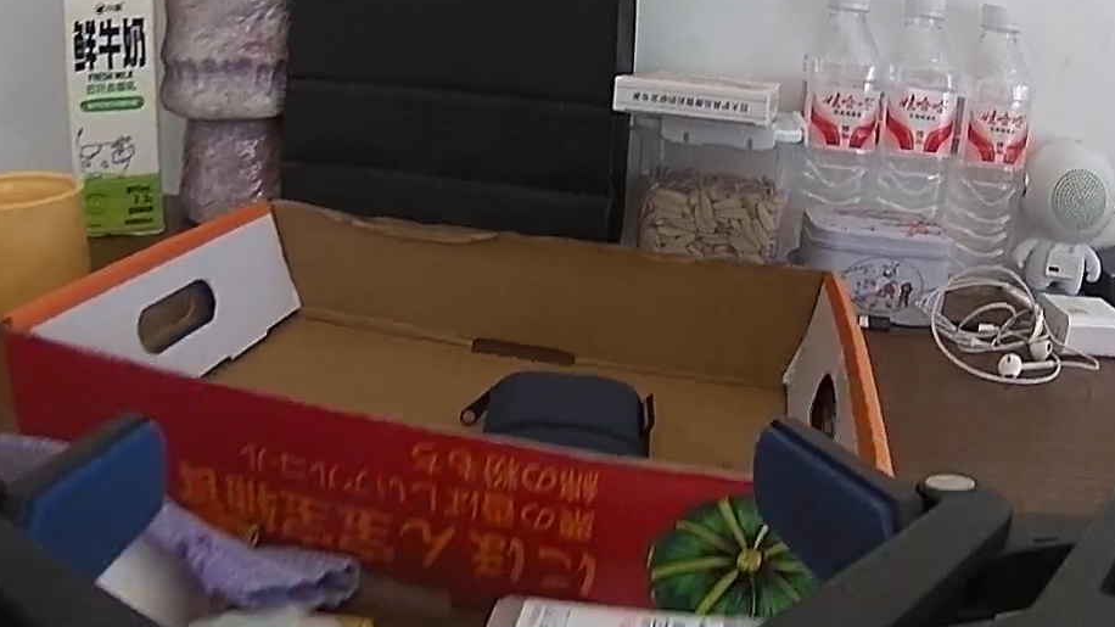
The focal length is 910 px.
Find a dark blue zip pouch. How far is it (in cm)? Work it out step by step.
Location: (566, 410)
Opposite edges: (481, 395), (652, 423)
Span in pixels = √((652 - 481)² + (423 - 395)²) = 173 px
True span ≈ 7.7 cm
Depth = focal length · true span / span in pixels = 910 · 7.7 / 173 = 40.5 cm
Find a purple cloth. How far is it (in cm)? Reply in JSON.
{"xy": [231, 556], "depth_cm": 23.0}
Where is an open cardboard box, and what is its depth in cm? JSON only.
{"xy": [414, 477], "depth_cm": 27.7}
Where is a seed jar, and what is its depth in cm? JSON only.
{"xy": [712, 203], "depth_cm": 60.0}
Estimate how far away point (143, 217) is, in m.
0.70
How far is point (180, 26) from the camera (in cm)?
68.0
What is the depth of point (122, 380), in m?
0.30
